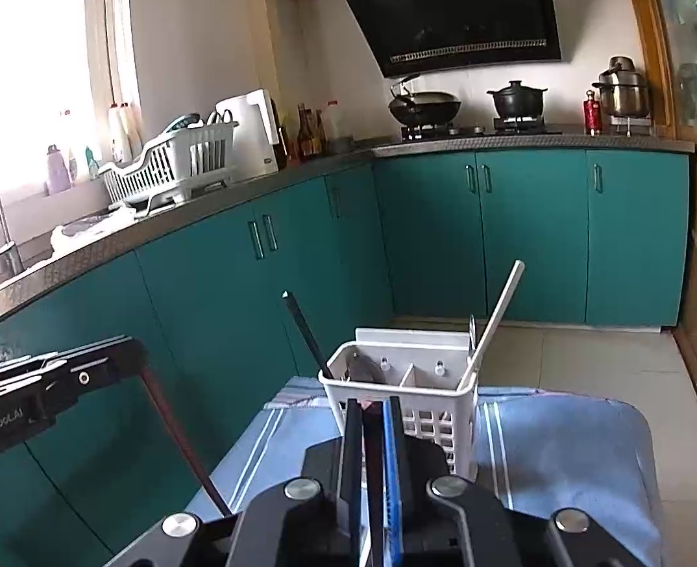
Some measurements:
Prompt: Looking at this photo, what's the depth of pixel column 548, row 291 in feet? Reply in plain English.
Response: About 4.7 feet from the camera.

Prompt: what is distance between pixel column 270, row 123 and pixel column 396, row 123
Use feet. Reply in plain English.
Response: Around 3.4 feet, point to point.

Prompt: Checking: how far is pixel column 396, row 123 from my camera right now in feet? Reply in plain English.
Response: The camera is 6.3 feet from pixel column 396, row 123.

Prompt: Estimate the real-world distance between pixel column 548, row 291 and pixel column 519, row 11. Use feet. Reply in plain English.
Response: Best guess: 4.0 feet.

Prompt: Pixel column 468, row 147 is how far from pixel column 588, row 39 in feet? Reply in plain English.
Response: It comes to 3.0 feet.

